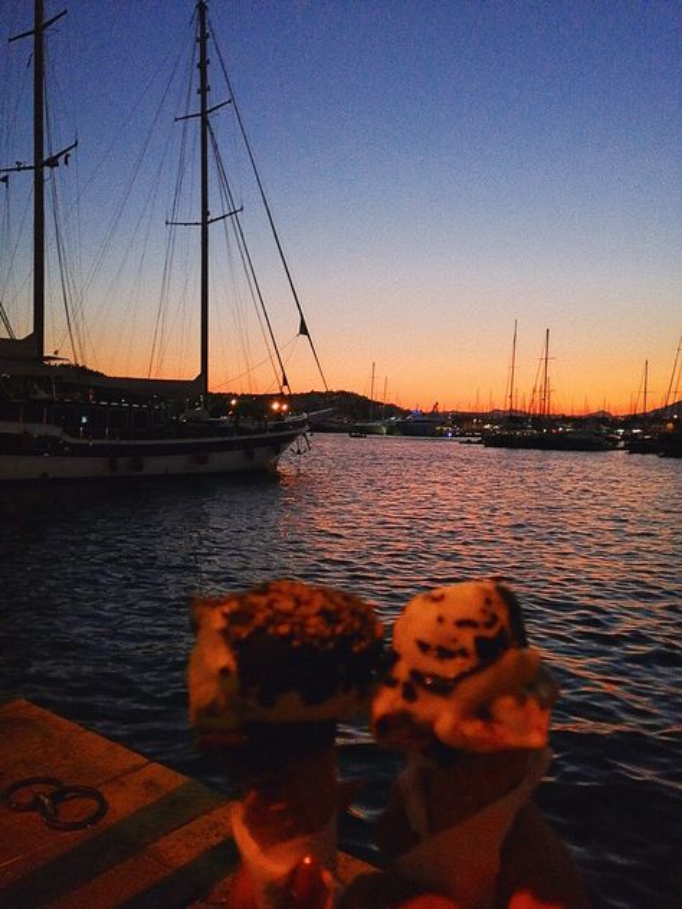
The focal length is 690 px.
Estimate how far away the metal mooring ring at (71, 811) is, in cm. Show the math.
Endpoints: (36, 808), (108, 808)
True size ≈ 37.9 cm
Size in pixels = 108 - 36 = 72 px
Depth = focal length × true size / size in pixels = 690 × 37.9 / 72 = 363.2 cm
